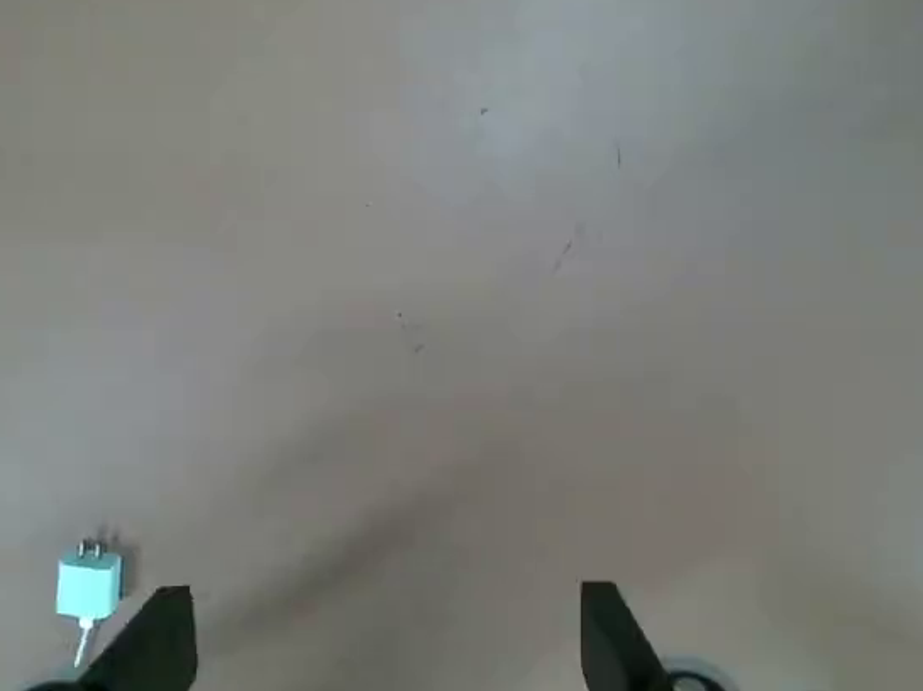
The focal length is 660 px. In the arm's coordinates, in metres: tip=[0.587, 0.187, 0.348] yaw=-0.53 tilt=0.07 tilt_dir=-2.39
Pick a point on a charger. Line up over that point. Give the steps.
Charger: pixel (87, 586)
Going straight down, the gripper lands at: (428, 349)
Offset right in the image ≈ -0.263 m
Offset up in the image ≈ -0.180 m
Image right, in the arm's axes = (cos(yaw), sin(yaw)) = (cos(-0.53), sin(-0.53)) = (0.863, -0.506)
Image up, in the arm's axes = (-sin(yaw), cos(yaw)) = (0.506, 0.863)
Move = offset right × image right + offset up × image up = -0.263 × (0.863, -0.506) + (-0.180) × (0.506, 0.863) = (-0.318, -0.022) m
Goal = tip + move = (0.587, 0.187) + (-0.318, -0.022) = (0.269, 0.165) m
Distance to move = √((-0.318)² + (-0.022)²) = 0.319 m
Lined up before moving (within 0.02 m)? 0.319 ≥ 0.02, so no
